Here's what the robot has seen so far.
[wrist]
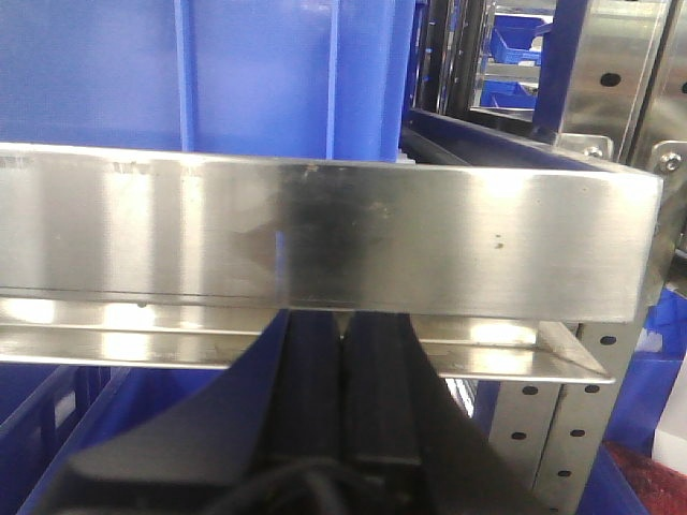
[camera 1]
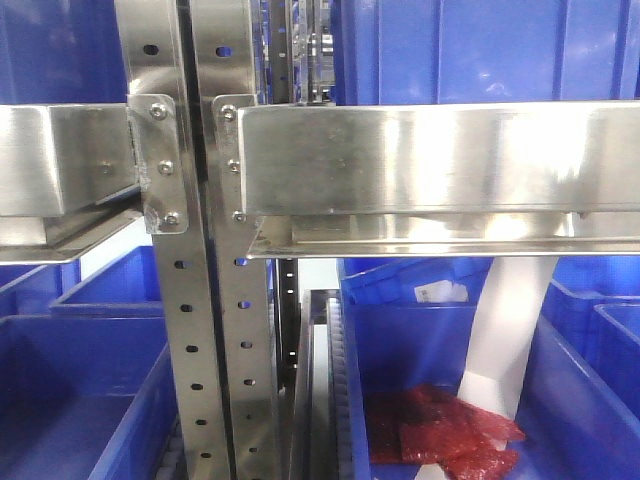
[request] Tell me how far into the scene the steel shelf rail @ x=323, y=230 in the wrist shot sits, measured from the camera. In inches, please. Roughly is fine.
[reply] 9
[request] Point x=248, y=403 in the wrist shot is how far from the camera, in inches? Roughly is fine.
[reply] 3
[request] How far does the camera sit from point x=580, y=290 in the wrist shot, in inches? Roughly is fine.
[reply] 9
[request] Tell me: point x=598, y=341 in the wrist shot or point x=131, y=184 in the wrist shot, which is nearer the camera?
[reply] point x=131, y=184 in the wrist shot
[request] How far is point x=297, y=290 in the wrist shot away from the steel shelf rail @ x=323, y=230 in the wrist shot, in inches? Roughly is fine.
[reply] 1
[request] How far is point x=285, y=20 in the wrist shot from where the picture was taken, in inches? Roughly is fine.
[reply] 9
